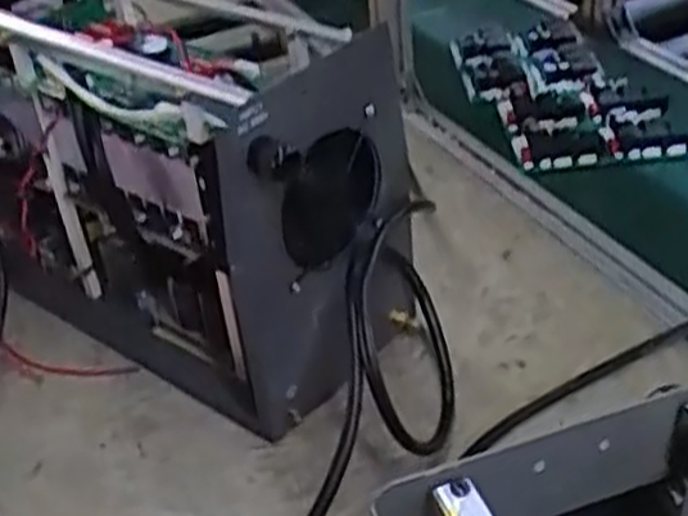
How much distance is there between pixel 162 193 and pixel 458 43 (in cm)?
63.2

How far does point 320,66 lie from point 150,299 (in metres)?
0.340

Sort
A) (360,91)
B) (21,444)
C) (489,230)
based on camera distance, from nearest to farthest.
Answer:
(360,91)
(21,444)
(489,230)

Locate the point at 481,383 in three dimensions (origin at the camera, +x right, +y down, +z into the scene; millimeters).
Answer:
(118, 107, 827)

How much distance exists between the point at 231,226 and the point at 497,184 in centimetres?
45.8

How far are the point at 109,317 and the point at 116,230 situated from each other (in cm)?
11.3

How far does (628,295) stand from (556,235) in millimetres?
128

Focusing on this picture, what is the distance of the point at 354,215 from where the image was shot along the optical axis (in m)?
0.785

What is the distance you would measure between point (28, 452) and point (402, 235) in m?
0.362

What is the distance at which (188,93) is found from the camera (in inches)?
27.10

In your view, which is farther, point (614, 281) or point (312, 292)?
point (614, 281)

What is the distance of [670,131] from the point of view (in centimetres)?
111.7

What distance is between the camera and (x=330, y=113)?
0.708 metres

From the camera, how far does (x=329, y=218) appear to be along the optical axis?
771 mm

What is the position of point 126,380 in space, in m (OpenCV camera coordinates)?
(-0.197, 0.111, 0.874)

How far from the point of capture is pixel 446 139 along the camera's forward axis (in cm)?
116.9

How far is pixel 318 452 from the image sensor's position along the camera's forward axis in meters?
0.777

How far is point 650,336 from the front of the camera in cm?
86.4

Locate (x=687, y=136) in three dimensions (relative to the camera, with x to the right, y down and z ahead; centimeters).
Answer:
(38.6, -13.6, 110.1)

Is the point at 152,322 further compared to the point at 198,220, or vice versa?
the point at 152,322

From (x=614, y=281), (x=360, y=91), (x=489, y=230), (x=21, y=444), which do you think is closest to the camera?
(x=360, y=91)

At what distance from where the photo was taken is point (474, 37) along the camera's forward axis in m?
1.292

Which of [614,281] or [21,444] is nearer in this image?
[21,444]
